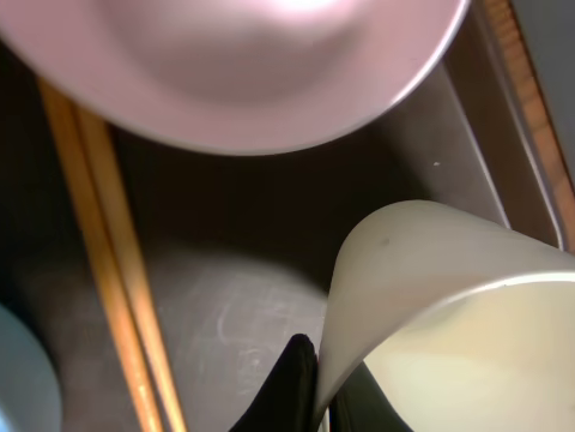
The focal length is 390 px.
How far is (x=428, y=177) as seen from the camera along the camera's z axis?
15.1 cm

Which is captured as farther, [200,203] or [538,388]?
[200,203]

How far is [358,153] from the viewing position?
0.14 metres

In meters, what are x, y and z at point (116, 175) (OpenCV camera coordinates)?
(-0.055, -0.013, 0.131)

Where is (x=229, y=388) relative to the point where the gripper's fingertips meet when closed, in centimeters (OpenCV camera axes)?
(-2.8, 3.2, 5.6)

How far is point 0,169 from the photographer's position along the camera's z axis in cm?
12.6

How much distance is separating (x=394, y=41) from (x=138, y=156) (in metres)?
0.09

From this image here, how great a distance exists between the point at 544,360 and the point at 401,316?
2.88 inches

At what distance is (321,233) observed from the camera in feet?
0.48

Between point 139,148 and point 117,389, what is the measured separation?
8.6 centimetres

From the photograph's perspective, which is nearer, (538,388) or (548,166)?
(538,388)

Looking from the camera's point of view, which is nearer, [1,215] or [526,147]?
[1,215]

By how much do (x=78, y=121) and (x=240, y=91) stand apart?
0.05 meters

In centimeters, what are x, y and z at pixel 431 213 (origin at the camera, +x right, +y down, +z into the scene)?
(4.7, -0.1, 12.4)

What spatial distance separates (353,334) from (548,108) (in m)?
0.14

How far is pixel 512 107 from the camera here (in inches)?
5.94

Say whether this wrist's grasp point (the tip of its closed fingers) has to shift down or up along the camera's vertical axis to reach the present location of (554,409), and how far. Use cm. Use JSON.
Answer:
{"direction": "down", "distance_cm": 2.1}

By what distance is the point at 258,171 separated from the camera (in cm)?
13.9

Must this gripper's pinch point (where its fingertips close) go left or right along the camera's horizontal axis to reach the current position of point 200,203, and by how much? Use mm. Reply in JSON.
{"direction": "left", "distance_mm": 36}

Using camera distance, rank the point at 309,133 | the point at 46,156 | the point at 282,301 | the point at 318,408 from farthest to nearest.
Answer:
1. the point at 282,301
2. the point at 46,156
3. the point at 309,133
4. the point at 318,408

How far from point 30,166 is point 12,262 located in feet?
0.10

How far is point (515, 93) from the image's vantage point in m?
0.15

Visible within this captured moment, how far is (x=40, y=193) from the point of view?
0.421 ft

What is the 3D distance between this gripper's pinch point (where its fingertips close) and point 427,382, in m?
0.06

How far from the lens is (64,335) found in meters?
0.14

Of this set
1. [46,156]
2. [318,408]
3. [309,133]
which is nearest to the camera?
[318,408]

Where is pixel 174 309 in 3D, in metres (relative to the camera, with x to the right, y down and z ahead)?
(-0.040, 0.033, 0.142)
